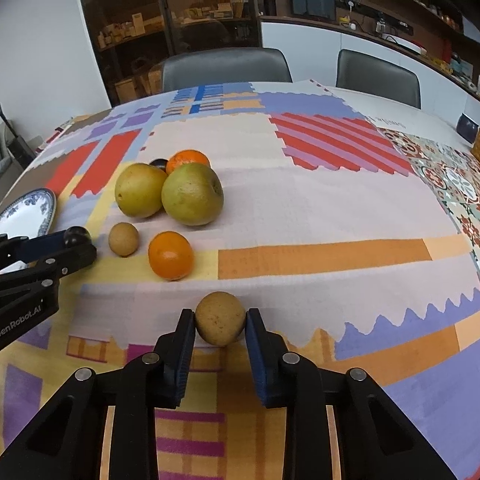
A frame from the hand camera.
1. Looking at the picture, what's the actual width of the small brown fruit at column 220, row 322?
2.7 cm.
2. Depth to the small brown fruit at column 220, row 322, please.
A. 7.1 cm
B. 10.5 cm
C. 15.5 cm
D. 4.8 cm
B
